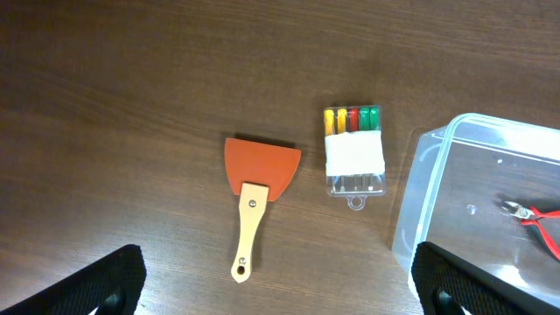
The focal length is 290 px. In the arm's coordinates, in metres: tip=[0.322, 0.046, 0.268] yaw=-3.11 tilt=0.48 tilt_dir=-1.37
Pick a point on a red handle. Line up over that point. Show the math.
Red handle: at (537, 230)
Where the gripper would land: (298, 187)
Gap right in the image ≈ 0.297 m
Gap up in the image ≈ -0.049 m
Image right, in the arm's axes = (cos(yaw), sin(yaw)) = (cos(-3.11), sin(-3.11)) = (-1.000, -0.032)
Image up, in the arm's axes = (-sin(yaw), cos(yaw)) = (0.032, -1.000)
Move = gap right * image right + gap up * image up = 0.297 * (-1.000, -0.032) + (-0.049) * (0.032, -1.000) = (-0.299, 0.039) m
Goal = tip + move = (0.322, 0.046) + (-0.299, 0.039) = (0.023, 0.085) m
Length of the move = sqrt((-0.299)^2 + 0.039^2) = 0.302 m
Already lined up (within 0.02 m)? 0.302 >= 0.02, so no
